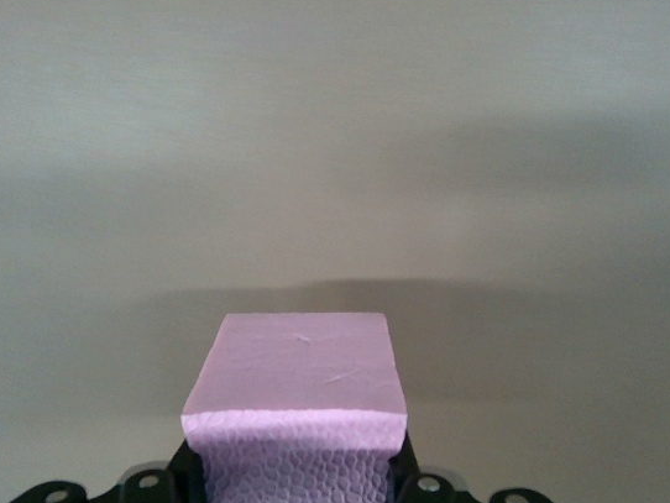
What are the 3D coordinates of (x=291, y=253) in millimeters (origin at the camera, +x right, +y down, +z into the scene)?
(-22, 1, 239)

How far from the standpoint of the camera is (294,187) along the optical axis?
0.231m

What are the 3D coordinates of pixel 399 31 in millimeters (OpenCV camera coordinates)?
(28, -96, 213)

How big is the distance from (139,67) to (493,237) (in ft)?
0.604

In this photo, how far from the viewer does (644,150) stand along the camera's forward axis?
22.1 cm

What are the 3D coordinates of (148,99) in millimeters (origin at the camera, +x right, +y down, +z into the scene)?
(-86, -70, 224)

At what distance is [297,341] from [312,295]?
84mm

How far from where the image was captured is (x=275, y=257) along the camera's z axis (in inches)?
9.44

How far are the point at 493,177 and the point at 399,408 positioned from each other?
140 mm

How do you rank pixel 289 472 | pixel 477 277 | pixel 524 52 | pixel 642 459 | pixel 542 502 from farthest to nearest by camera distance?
1. pixel 642 459
2. pixel 477 277
3. pixel 524 52
4. pixel 289 472
5. pixel 542 502

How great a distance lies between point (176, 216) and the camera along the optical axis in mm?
237

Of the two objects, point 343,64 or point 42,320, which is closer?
point 343,64

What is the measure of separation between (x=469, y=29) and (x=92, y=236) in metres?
0.204

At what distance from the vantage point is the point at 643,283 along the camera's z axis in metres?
0.236

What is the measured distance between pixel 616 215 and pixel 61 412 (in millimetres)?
313

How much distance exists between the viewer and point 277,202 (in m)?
0.233

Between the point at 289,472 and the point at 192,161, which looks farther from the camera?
the point at 192,161

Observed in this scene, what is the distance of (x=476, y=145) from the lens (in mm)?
223

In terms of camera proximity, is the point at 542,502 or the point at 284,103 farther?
the point at 284,103

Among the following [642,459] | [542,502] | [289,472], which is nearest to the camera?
[542,502]

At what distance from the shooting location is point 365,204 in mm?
232

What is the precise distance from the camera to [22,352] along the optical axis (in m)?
0.258
